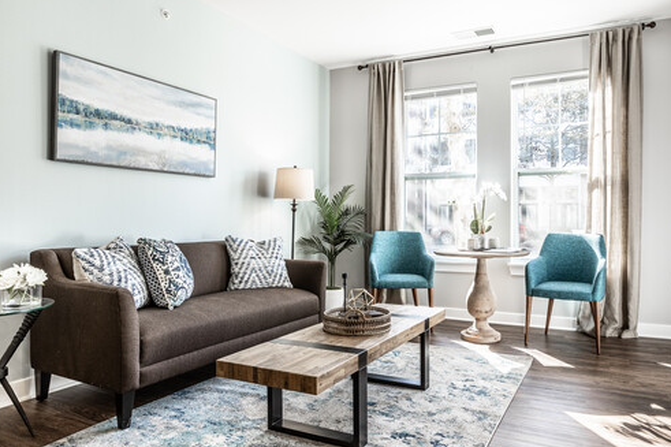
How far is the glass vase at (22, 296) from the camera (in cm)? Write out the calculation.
Edge pixels: (1, 300), (43, 294)
Physical size ≈ 18.8 cm
Size in the image = sqrt((43 - 1)^2 + (300 - 294)^2) = 42 px
Focal length ≈ 480 px
Depth = focal length * physical size / size in the image = 480 * 18.8 / 42 = 214.9 cm
